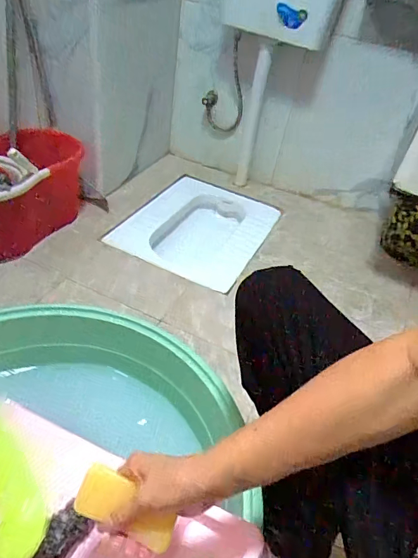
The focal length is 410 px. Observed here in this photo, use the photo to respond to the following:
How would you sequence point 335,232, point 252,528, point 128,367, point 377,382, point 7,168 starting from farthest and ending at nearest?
point 335,232
point 7,168
point 128,367
point 252,528
point 377,382

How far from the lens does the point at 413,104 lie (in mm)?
1495

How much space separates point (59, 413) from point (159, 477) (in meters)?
0.504

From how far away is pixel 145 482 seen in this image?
398 mm

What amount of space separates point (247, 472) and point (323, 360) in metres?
0.174

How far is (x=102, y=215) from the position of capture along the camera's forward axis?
4.613 feet

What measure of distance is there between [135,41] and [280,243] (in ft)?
2.708

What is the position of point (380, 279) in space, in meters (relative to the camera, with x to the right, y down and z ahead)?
(0.559, 0.003, 1.323)

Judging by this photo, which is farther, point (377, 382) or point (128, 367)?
point (128, 367)

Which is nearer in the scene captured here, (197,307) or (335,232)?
(197,307)

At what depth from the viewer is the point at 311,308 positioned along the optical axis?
0.516 metres

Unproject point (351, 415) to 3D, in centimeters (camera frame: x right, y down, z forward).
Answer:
(13.0, 12.4, 37.2)

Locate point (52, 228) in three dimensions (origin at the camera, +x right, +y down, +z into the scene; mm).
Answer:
(-472, -152, 1231)

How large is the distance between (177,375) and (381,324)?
2.229ft

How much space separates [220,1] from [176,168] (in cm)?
73.3

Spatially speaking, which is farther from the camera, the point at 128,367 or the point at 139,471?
the point at 128,367

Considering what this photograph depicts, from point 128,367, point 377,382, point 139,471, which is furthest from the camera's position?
point 128,367

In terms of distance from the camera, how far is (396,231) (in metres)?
1.330

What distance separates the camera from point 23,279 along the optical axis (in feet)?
3.621

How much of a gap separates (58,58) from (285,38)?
732 mm

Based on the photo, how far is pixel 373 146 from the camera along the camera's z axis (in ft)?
5.526

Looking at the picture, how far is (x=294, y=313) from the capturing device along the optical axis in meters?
0.517

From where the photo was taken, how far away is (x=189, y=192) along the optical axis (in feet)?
5.291
